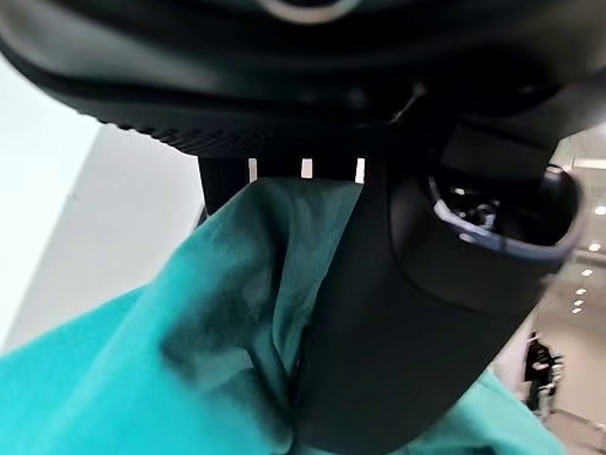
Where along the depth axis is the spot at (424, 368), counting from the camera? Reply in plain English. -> I'd estimate 0.075 m.
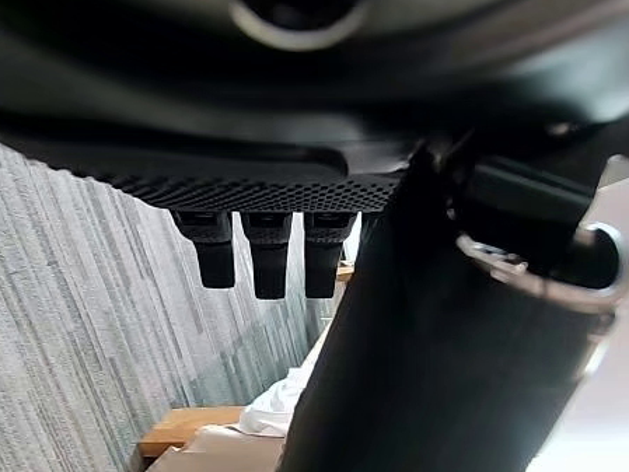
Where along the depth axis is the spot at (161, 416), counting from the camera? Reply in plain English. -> I'd estimate 0.882 m.
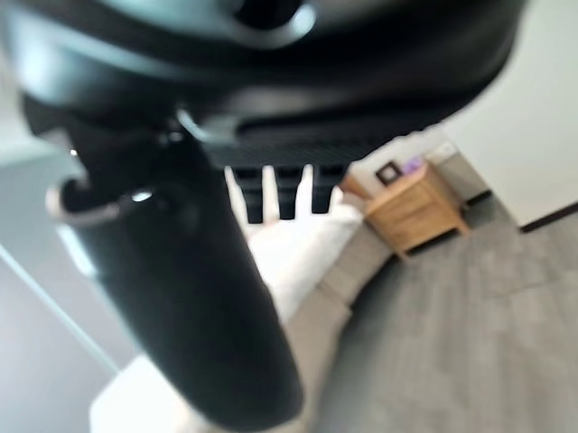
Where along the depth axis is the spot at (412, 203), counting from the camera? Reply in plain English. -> I'd estimate 1.521 m.
